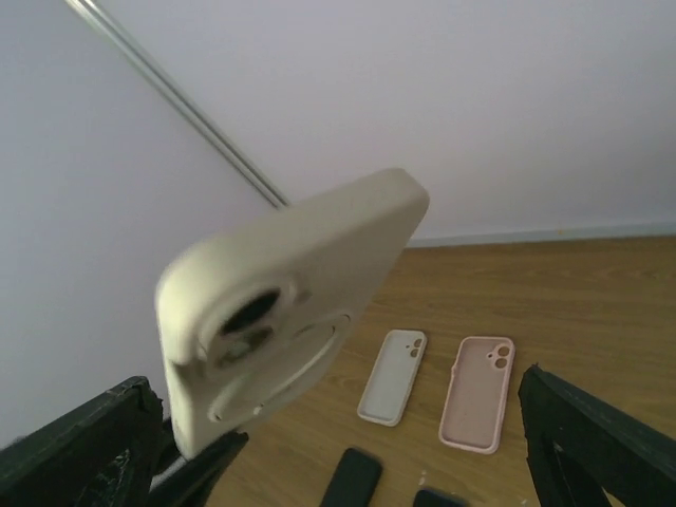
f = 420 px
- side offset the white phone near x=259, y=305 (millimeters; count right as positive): -16
